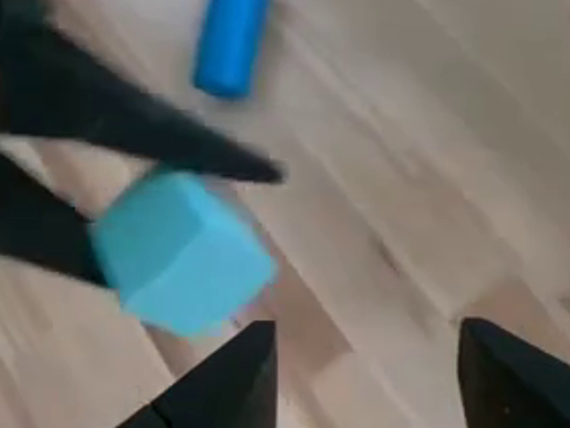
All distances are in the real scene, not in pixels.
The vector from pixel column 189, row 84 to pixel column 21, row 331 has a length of 17.6cm.
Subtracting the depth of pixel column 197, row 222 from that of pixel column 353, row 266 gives 17.9cm.
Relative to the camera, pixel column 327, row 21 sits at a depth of 35.2cm.
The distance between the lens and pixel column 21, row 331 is 39.0cm.
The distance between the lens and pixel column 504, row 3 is 32.1cm.
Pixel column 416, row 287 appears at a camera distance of 31.2cm.
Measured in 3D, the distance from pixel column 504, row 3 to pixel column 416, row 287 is 14.6cm.
